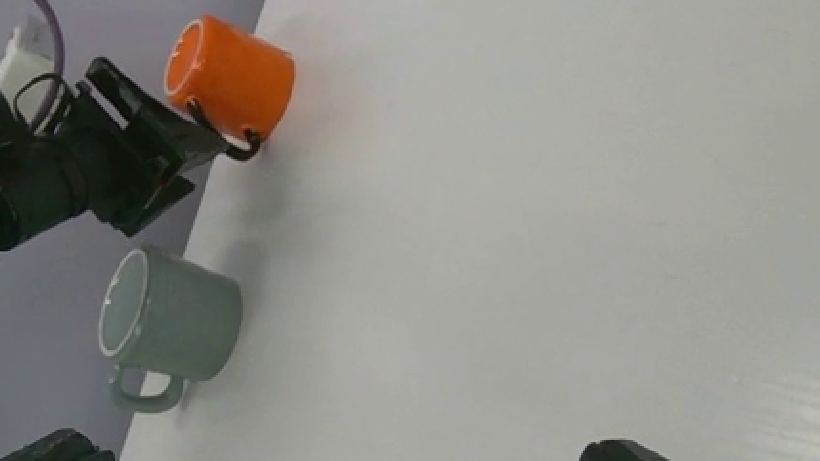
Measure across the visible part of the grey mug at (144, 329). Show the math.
Real size: about 11.4 cm
Edges: (99, 311), (225, 362)
Apparent size = sqrt((225 - 99)^2 + (362 - 311)^2) = 136 px
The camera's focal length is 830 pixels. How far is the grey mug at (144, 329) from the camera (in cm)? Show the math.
Distance = focal length * real size / apparent size = 830 * 11.4 / 136 = 69.6 cm
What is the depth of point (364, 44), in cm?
63.1
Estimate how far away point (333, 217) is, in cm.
60.0
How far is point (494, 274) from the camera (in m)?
0.45
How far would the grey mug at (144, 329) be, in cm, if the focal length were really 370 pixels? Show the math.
Distance = focal length * real size / apparent size = 370 * 11.4 / 136 = 31.0 cm
